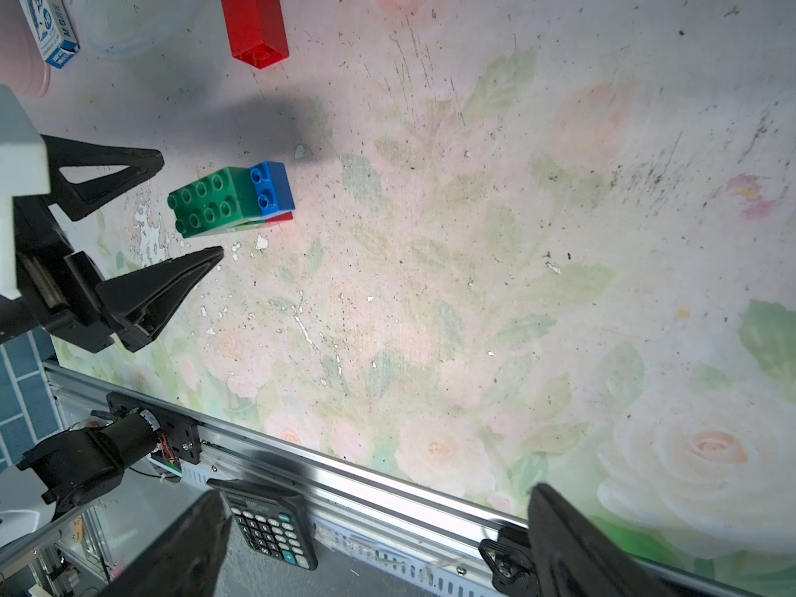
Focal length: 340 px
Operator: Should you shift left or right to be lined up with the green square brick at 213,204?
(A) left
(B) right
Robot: A
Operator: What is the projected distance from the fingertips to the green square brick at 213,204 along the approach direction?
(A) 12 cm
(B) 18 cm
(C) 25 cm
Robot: B
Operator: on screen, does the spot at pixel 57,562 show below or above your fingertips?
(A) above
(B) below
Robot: B
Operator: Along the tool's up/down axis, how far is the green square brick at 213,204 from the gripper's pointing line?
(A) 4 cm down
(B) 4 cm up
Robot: B
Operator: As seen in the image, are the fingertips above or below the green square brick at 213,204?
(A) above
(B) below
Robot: B
